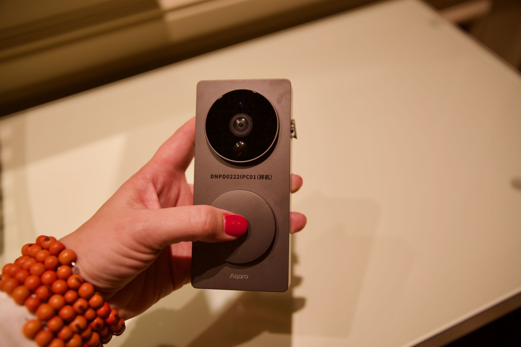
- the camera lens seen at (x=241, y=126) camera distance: 0.255 m
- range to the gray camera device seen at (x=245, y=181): 0.254 m
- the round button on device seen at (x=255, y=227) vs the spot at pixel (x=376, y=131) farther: the spot at pixel (x=376, y=131)
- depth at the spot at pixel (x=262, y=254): 0.244 m
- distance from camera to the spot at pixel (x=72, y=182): 0.335 m
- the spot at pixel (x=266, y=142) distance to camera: 0.254 m
